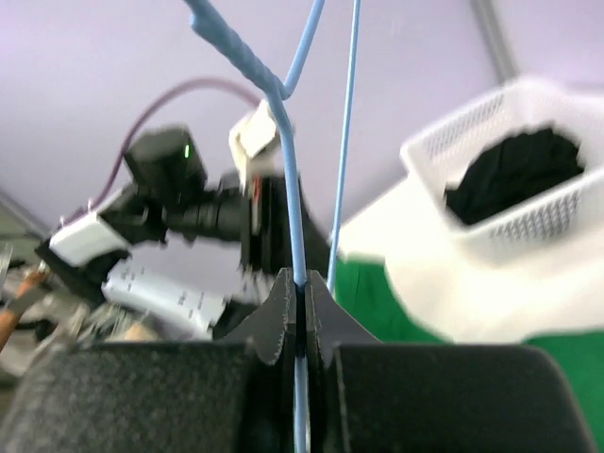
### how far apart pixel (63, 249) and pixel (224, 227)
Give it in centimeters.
30.0 cm.

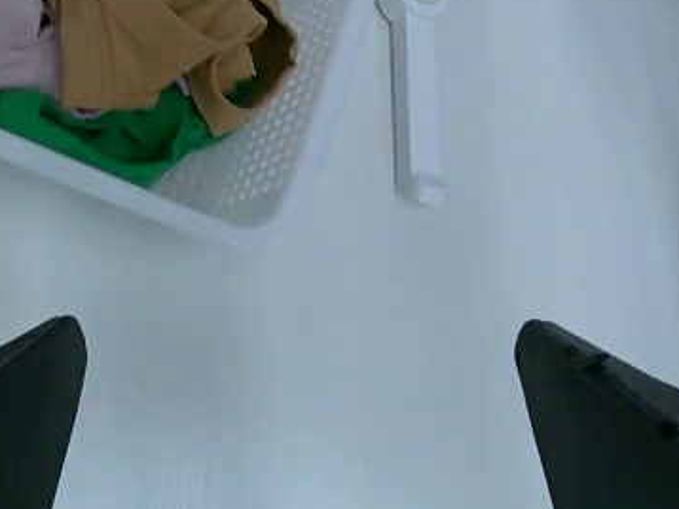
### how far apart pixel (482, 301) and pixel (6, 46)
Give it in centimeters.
38.2 cm.

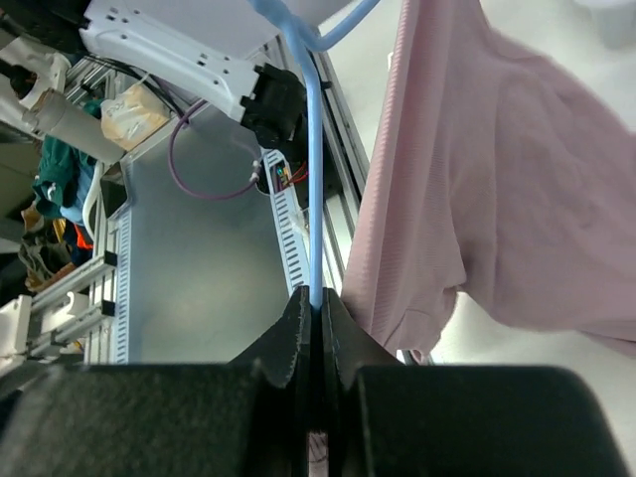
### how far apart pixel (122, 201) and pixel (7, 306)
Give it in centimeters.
34.1 cm.

